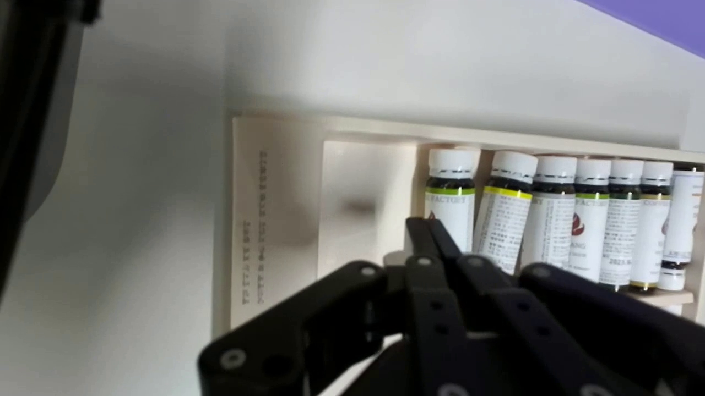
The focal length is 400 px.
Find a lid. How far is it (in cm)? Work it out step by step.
Position in the image: (513, 164)
Opposite edges: (492, 161), (535, 170)
Apparent span = √((535 − 492)² + (170 − 161)²) = 44 px
Physical span ≈ 2.3 cm
Distance = focal length × physical span / apparent span = 400 × 2.3 / 44 = 20.9 cm
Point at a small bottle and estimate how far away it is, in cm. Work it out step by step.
Position in the image: (549, 220)
Opposite edges: (529, 210), (573, 214)
Apparent span = √((573 − 529)² + (214 − 210)²) = 44 px
Physical span ≈ 2.5 cm
Distance = focal length × physical span / apparent span = 400 × 2.5 / 44 = 22.7 cm
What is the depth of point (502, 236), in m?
0.22
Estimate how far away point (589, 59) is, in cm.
23.6
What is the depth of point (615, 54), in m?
0.24
